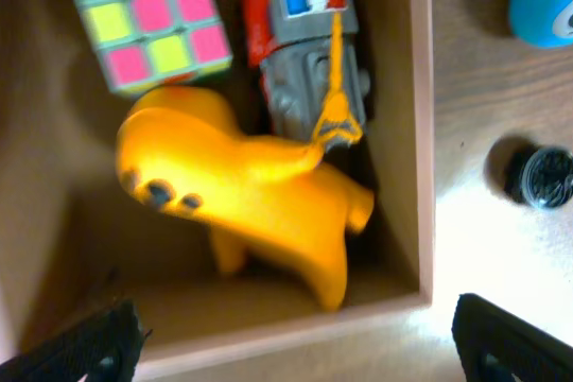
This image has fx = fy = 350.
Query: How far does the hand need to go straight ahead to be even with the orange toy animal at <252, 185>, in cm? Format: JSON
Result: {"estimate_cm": 8.3}
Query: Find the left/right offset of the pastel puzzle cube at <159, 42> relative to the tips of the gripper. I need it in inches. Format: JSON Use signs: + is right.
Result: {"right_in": -2.7}
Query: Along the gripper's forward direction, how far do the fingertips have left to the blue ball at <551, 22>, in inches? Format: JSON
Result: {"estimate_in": 7.0}
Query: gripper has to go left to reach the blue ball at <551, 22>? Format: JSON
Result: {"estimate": false}
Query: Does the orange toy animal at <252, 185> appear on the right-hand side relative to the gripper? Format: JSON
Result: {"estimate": false}
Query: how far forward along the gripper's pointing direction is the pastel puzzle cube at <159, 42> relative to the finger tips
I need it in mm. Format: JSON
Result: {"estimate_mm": 106}
